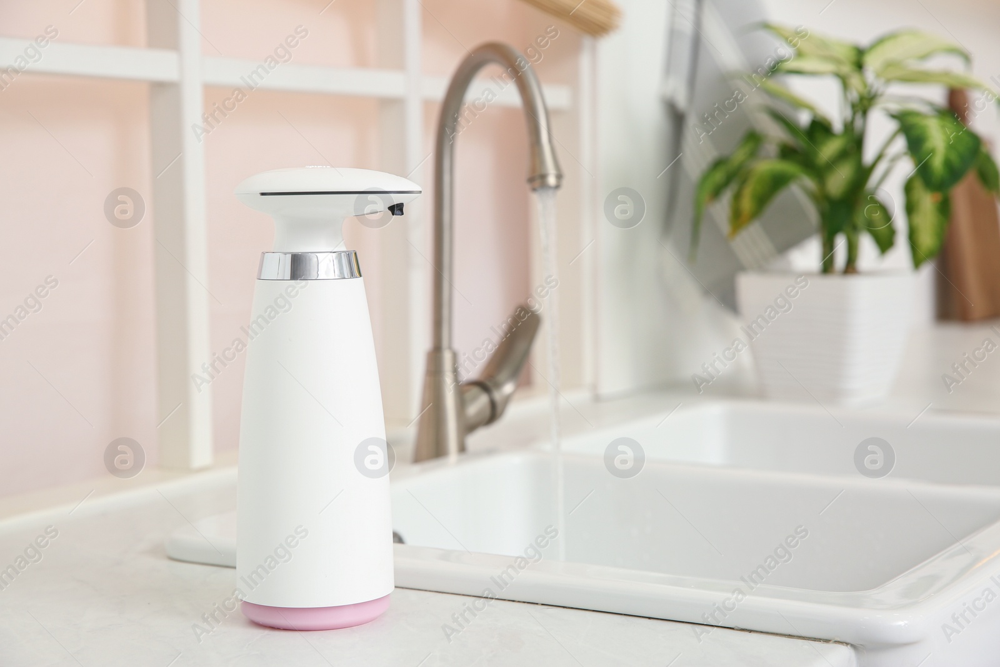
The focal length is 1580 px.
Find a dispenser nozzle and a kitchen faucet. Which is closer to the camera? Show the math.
Dispenser nozzle: pixel (322, 203), depth: about 67.9 cm
Kitchen faucet: pixel (516, 345), depth: about 107.0 cm
Compare the depths: 67.9 < 107.0
Closer to the camera: dispenser nozzle
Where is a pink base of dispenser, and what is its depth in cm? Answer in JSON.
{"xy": [315, 615], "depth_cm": 68.8}
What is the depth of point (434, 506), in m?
0.947
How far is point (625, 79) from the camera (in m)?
1.342
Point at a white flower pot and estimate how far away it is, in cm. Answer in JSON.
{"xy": [826, 332], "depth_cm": 124.5}
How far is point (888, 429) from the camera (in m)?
1.140
